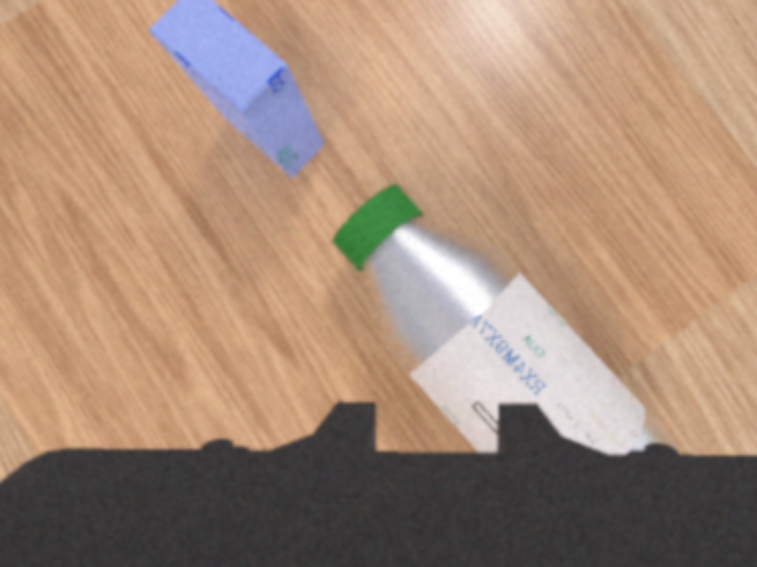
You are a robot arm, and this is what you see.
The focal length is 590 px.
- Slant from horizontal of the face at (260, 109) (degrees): 89
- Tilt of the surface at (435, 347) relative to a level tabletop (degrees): 32
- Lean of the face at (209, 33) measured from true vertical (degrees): 90
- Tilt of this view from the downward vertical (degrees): 6
